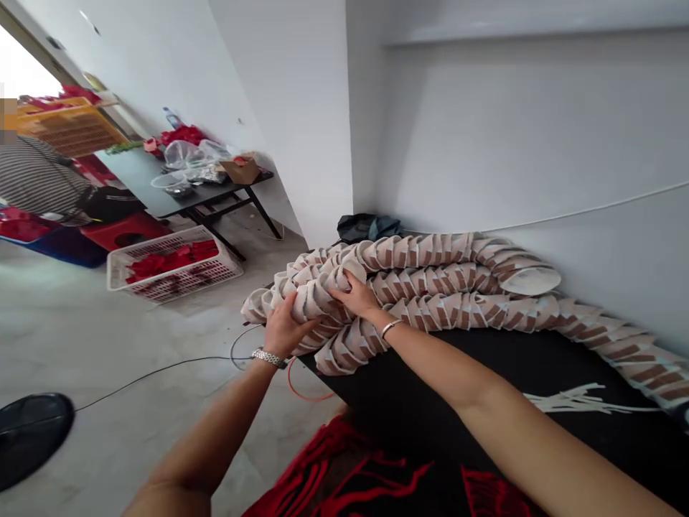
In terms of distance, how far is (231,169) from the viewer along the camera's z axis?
1.017 metres

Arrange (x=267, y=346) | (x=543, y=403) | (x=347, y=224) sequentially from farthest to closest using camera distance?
(x=347, y=224)
(x=543, y=403)
(x=267, y=346)

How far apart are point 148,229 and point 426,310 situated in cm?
198.2

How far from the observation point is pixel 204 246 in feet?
5.359

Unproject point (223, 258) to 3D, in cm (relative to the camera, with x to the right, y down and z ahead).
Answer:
(-74.6, 0.1, 140.7)

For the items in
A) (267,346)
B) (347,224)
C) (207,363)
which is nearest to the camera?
(267,346)

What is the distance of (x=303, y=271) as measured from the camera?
1.891 feet

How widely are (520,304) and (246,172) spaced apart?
1216mm

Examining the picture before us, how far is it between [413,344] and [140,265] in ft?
6.128

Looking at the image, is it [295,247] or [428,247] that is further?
[295,247]

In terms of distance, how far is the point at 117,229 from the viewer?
1555 mm

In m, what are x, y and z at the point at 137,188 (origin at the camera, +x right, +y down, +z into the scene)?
(-1.063, -0.479, 1.183)

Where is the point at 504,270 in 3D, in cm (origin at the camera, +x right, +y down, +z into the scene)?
(41.1, 4.2, 57.5)

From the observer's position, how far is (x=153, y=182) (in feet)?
3.583

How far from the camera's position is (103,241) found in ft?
4.853

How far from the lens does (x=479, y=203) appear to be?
634 mm

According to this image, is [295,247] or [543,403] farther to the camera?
[295,247]

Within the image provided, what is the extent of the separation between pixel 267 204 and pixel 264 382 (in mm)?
1554

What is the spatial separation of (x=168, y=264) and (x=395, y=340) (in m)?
1.726

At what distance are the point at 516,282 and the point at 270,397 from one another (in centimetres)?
132.1

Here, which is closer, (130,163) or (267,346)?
(267,346)

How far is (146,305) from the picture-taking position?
4.991 ft

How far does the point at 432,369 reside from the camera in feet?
1.015
